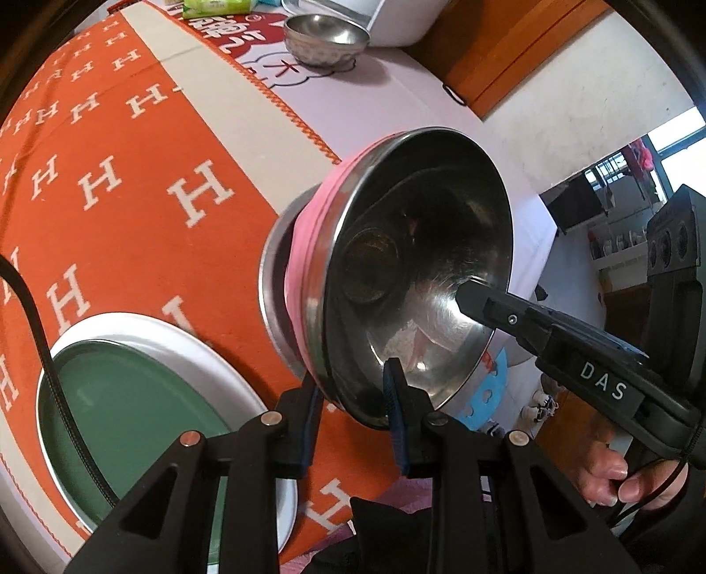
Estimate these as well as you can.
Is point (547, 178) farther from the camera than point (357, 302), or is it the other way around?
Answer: point (547, 178)
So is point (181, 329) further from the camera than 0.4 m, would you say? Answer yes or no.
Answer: no
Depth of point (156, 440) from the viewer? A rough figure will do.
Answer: 0.13 m
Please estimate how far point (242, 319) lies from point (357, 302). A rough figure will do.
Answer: 0.09 m
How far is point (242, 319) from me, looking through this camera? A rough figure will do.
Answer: 0.18 m
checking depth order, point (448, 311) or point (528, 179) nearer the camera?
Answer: point (448, 311)
